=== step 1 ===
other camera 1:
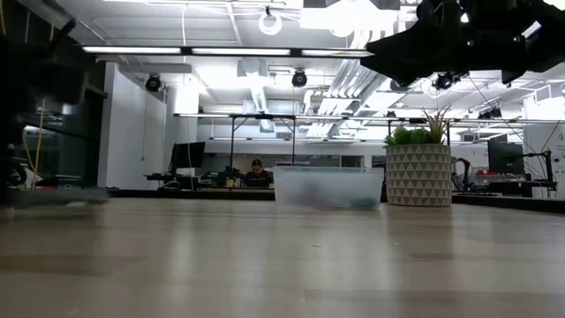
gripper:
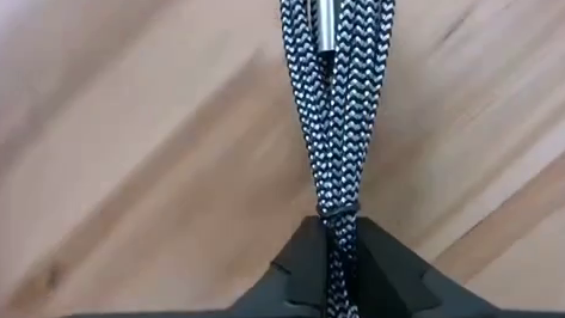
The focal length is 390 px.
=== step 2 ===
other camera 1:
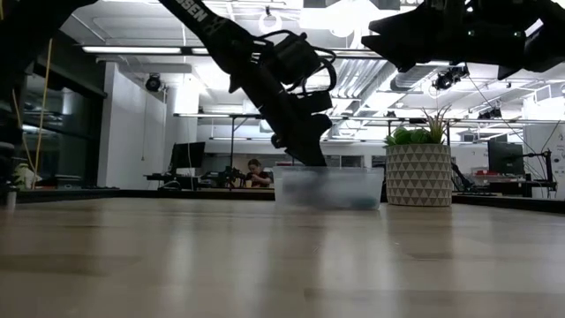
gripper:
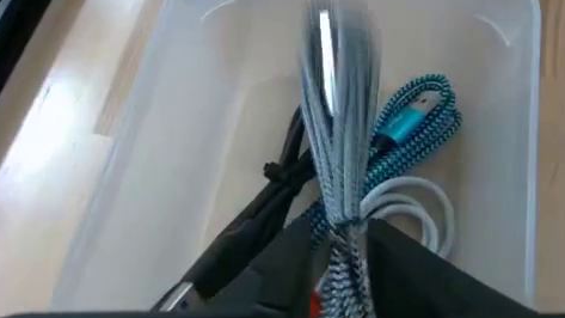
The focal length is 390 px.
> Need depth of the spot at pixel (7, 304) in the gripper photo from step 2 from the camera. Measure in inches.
Estimated at 7.3 inches.
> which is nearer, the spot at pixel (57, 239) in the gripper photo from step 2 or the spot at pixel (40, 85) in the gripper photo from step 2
Going with the spot at pixel (57, 239) in the gripper photo from step 2.
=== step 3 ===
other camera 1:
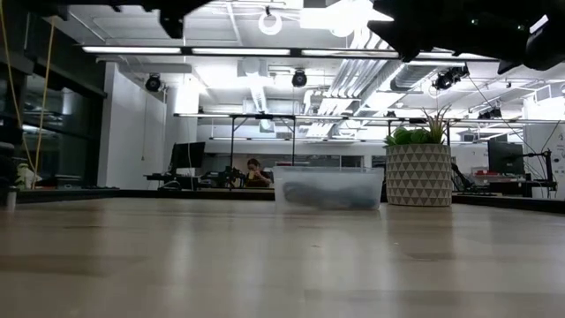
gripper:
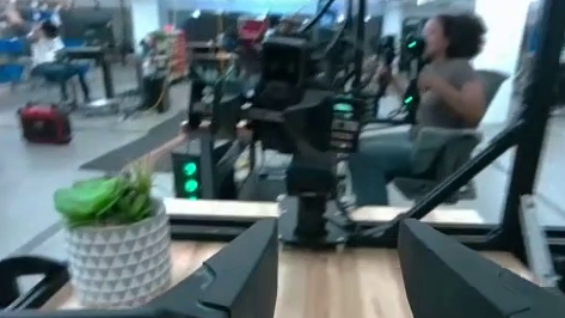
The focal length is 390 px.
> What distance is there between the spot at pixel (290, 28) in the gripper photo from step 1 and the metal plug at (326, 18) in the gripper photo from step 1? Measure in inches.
Looks like 0.4 inches.
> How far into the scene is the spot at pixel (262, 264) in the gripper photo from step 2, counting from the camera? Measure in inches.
About 3.0 inches.
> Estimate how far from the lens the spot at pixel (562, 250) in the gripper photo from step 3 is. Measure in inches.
About 24.9 inches.
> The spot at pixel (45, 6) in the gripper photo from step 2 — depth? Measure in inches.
10.0 inches from the camera.
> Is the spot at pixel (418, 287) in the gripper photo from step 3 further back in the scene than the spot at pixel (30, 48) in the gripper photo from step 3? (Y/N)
N
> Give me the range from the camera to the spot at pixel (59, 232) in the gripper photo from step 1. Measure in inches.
It's roughly 5.9 inches from the lens.
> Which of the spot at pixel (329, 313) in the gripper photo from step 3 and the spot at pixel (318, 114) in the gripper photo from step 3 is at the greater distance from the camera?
The spot at pixel (329, 313) in the gripper photo from step 3 is more distant.
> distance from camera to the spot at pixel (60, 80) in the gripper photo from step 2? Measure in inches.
9.1 inches, roughly.
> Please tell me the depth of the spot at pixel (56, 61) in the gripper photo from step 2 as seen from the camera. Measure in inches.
The depth is 9.3 inches.
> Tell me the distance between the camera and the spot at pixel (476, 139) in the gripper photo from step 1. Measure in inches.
The depth is 4.8 inches.
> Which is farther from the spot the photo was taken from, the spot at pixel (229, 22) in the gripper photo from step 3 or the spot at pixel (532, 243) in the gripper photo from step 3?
The spot at pixel (229, 22) in the gripper photo from step 3 is the farther one.
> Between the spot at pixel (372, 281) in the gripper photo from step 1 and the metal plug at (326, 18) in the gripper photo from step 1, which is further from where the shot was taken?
Probably the metal plug at (326, 18) in the gripper photo from step 1.
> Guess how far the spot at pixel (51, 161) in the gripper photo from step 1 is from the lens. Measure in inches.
Roughly 5.8 inches.
